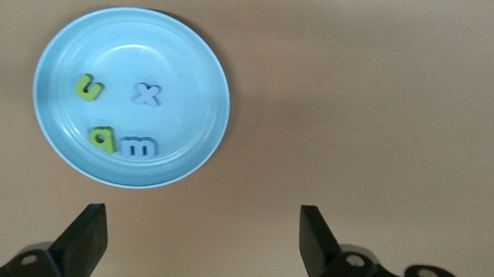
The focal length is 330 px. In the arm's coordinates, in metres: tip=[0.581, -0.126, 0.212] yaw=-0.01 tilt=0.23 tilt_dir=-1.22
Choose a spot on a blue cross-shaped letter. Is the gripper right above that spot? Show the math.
Blue cross-shaped letter: at (148, 91)
Spot straight below the gripper: (197, 98)
Gap right in the image: about -0.053 m
Gap up in the image: about 0.011 m
Image right, in the arm's axes = (cos(yaw), sin(yaw)) = (cos(-0.01), sin(-0.01)) = (1.000, -0.010)
Image up, in the arm's axes = (-sin(yaw), cos(yaw)) = (0.010, 1.000)
Move = gap right * image right + gap up * image up = -0.053 * (1.000, -0.010) + 0.011 * (0.010, 1.000) = (-0.053, 0.012) m
Target = tip + move = (0.581, -0.126) + (-0.053, 0.012) = (0.528, -0.114) m
Distance to move = sqrt((-0.053)^2 + 0.012^2) = 0.054 m
Lined up (within 0.02 m)? 0.054 >= 0.02, so no
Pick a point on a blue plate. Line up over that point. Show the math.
Blue plate: at (130, 89)
Spot straight below the gripper: (197, 98)
Gap right in the image: about -0.072 m
Gap up in the image: about 0.013 m
Image right, in the arm's axes = (cos(yaw), sin(yaw)) = (cos(-0.01), sin(-0.01)) = (1.000, -0.010)
Image up, in the arm's axes = (-sin(yaw), cos(yaw)) = (0.010, 1.000)
Move = gap right * image right + gap up * image up = -0.072 * (1.000, -0.010) + 0.013 * (0.010, 1.000) = (-0.072, 0.014) m
Target = tip + move = (0.581, -0.126) + (-0.072, 0.014) = (0.509, -0.112) m
Distance to move = sqrt((-0.072)^2 + 0.014^2) = 0.073 m
Lined up before the move (within 0.02 m)? 0.073 >= 0.02, so no
